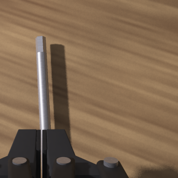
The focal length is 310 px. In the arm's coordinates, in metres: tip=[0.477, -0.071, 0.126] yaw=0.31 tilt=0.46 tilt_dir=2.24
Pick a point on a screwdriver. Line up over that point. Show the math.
Screwdriver: at (43, 86)
Spot straight below the gripper: (54, 153)
Offset right in the image ≈ -0.005 m
Offset up in the image ≈ 0.037 m
Image right, in the arm's axes = (cos(yaw), sin(yaw)) = (cos(0.31), sin(0.31)) = (0.952, 0.305)
Image up, in the arm's axes = (-sin(yaw), cos(yaw)) = (-0.305, 0.952)
Move = offset right × image right + offset up × image up = -0.005 × (0.952, 0.305) + 0.037 × (-0.305, 0.952) = (-0.016, 0.034) m
Goal = tip + move = (0.477, -0.071) + (-0.016, 0.034) = (0.461, -0.037) m
Distance to move = √((-0.016)² + 0.034²) = 0.038 m
Lined up to begin with (within 0.02 m)? 0.038 ≥ 0.02, so no
